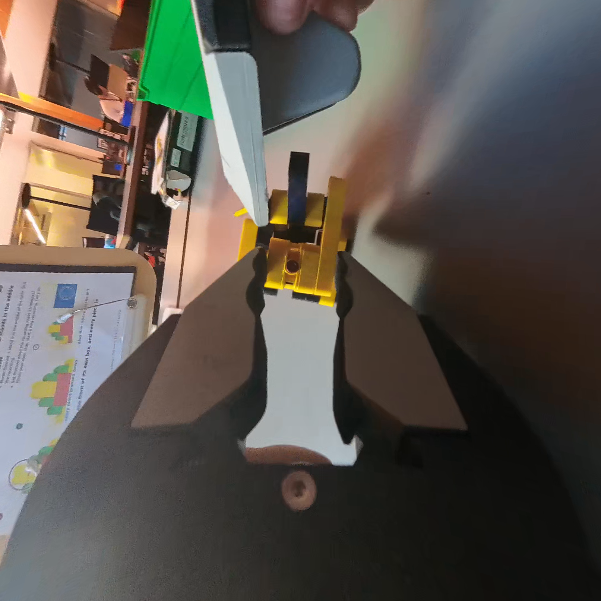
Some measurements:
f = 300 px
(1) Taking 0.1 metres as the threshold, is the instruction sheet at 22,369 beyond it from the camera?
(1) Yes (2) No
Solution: 1
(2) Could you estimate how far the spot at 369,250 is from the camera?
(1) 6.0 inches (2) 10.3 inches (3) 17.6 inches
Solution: 1
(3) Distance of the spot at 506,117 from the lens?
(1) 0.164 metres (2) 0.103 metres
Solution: 2
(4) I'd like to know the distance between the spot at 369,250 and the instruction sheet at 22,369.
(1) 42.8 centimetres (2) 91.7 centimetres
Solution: 1
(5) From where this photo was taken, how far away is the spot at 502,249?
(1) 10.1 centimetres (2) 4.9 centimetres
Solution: 1
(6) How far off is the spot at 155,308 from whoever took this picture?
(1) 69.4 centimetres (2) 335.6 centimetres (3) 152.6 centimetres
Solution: 3
